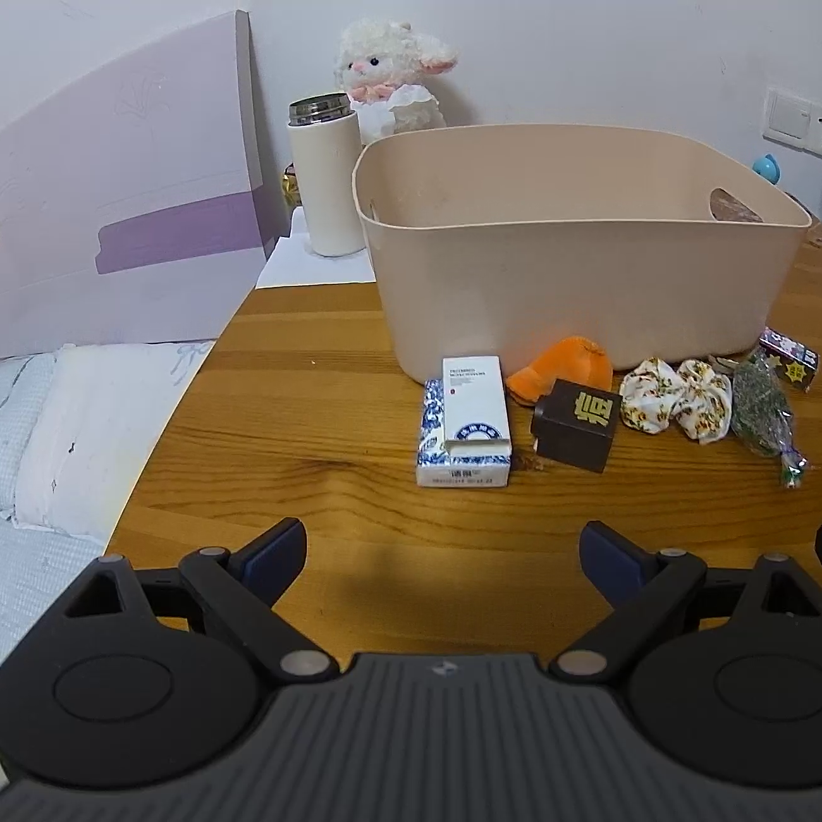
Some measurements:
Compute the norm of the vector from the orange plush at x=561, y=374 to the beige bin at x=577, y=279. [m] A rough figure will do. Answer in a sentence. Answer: The orange plush at x=561, y=374 and the beige bin at x=577, y=279 sit about 0.05 m from each other.
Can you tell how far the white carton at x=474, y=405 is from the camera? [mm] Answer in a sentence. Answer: In camera coordinates, the white carton at x=474, y=405 has a depth of 237 mm.
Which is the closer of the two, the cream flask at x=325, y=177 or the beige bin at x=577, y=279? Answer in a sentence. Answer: Looking at the cream flask at x=325, y=177 and the beige bin at x=577, y=279, what sits nearer the lens is the beige bin.
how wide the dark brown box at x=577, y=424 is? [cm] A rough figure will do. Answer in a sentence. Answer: To grasp the dark brown box at x=577, y=424, the gripper must open about 4 cm.
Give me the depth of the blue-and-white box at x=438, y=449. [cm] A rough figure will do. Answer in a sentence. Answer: The range from the camera to the blue-and-white box at x=438, y=449 is 24 cm.
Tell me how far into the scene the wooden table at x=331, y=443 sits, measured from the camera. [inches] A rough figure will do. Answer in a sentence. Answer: From the viewpoint of this photo, the wooden table at x=331, y=443 is 11 in away.
